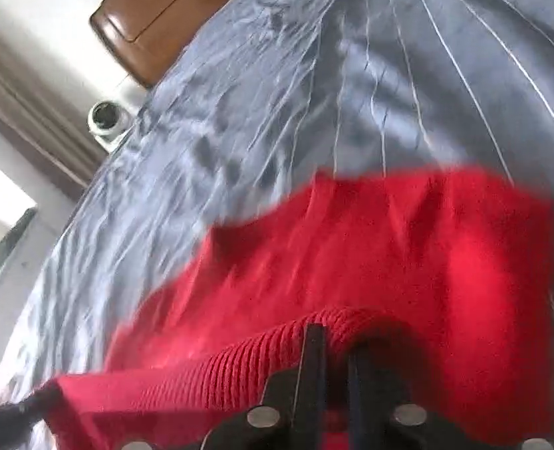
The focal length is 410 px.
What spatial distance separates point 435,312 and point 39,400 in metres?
0.301

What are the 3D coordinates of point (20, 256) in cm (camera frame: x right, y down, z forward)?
(-143.8, 16.8, 195.1)

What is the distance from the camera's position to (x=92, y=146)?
2318mm

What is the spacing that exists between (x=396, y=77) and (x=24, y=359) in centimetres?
83.7

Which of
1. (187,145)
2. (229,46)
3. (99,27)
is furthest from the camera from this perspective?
(99,27)

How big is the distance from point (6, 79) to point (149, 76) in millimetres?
1004

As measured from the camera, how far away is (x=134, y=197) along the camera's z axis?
819 millimetres

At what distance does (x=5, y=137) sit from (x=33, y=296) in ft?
5.519

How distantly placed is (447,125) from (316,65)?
332 millimetres

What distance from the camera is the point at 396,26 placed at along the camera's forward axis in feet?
1.633

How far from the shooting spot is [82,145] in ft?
7.446

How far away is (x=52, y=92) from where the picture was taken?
216.6cm

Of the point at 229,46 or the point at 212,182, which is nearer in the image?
the point at 212,182

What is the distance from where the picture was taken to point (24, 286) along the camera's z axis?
6.268ft

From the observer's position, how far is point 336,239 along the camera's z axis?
28.7 cm

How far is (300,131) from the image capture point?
0.443 meters

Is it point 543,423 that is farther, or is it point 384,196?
point 384,196

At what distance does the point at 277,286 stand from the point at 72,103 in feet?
7.982

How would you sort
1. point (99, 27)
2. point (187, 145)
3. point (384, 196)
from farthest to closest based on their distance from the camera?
point (99, 27) > point (187, 145) > point (384, 196)

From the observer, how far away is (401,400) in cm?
8.4

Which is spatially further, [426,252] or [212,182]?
[212,182]

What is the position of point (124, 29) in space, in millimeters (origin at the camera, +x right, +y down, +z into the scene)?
(-758, -928, 1713)

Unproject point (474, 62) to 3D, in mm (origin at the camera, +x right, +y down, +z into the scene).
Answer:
(170, -146, 310)
